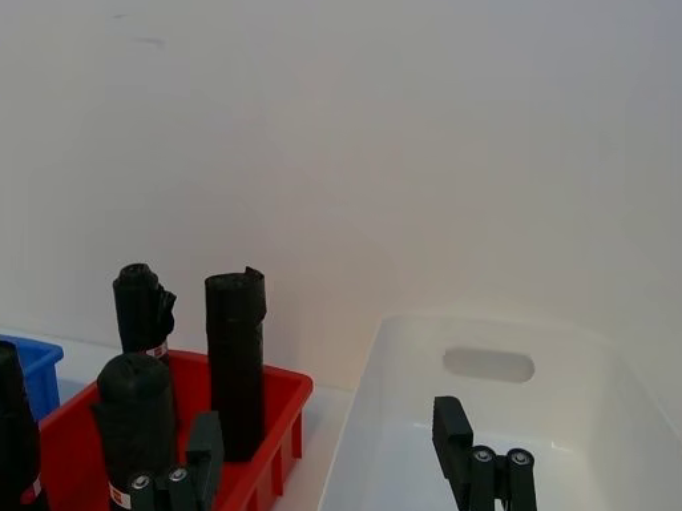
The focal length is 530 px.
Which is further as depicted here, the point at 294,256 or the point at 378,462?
the point at 294,256

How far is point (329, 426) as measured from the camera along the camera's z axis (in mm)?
510

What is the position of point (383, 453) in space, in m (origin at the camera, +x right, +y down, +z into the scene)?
(0.037, 0.172, 0.460)

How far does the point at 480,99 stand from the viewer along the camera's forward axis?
444 millimetres

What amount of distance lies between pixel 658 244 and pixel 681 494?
0.690 feet

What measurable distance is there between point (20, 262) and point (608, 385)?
0.648 m

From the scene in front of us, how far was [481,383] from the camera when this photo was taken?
0.486m

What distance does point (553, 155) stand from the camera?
0.444 m

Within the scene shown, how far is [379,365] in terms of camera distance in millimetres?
451

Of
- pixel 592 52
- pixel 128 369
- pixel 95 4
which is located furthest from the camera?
pixel 95 4

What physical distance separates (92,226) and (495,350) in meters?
0.450

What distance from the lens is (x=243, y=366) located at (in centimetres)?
41.8

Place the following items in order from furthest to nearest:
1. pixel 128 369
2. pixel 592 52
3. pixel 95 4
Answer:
1. pixel 95 4
2. pixel 592 52
3. pixel 128 369

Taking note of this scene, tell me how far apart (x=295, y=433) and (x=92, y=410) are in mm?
212

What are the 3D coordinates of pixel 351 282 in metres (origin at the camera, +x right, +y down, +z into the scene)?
(0.010, 0.027, 0.525)

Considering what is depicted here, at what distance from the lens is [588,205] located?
0.450 metres

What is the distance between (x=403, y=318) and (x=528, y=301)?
0.381 ft

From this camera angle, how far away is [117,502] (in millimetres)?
283

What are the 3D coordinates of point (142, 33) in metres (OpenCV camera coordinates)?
(-0.194, -0.217, 0.498)

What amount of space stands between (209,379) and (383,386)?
0.158 metres

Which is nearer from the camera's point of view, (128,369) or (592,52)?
(128,369)

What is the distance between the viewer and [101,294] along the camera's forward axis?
60.8 cm

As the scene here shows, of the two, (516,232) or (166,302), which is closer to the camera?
(166,302)
